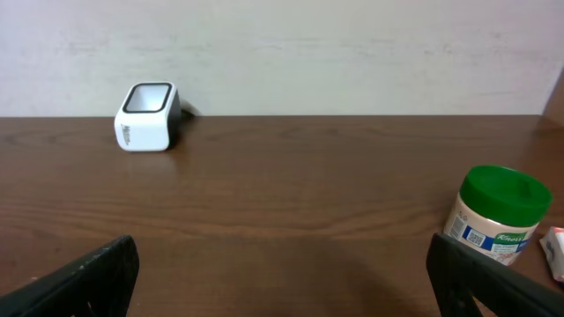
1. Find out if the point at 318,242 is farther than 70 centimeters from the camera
no
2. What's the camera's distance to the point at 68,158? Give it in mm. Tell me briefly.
The camera is separated from the point at 68,158 by 467 millimeters.
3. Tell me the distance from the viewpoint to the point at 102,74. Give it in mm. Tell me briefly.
The point at 102,74 has a depth from the camera of 562 millimeters.
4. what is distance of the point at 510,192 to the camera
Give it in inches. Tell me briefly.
The point at 510,192 sits 10.2 inches from the camera.
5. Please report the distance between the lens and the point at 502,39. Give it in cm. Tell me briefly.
From the lens, the point at 502,39 is about 51.7 centimeters away.
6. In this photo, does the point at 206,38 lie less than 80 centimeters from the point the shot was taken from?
yes
